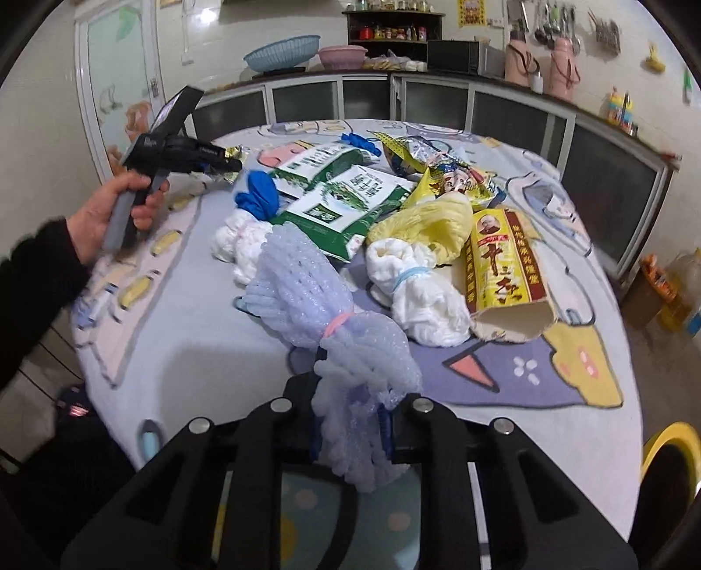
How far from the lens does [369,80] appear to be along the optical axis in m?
1.448

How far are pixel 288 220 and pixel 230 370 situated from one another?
5.01 inches

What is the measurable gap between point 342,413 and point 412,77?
1895 mm

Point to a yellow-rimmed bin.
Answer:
(670,443)

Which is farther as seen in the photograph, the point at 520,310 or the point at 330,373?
the point at 520,310

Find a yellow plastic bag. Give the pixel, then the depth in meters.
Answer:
[430, 224], 0.205 meters

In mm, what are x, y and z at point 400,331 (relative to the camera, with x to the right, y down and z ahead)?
(21, 20, 114)

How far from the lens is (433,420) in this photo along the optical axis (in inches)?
2.78

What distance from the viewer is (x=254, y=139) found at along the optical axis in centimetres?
54.7

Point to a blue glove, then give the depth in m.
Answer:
(259, 197), 0.207 m

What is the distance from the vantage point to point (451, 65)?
1.211 m

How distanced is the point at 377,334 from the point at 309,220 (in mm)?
132

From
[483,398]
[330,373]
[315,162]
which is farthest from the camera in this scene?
[315,162]

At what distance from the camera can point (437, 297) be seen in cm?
14.9

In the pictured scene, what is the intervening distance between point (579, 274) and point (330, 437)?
10.73 inches

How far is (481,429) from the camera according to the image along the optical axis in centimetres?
7.0

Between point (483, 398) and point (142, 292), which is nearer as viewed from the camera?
point (483, 398)

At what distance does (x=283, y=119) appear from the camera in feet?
4.514

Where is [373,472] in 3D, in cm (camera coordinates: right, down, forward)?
(0.9, 7.4, 8.7)

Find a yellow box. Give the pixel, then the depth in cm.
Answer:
[504, 263], 16.1 cm

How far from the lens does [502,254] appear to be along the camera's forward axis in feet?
0.550
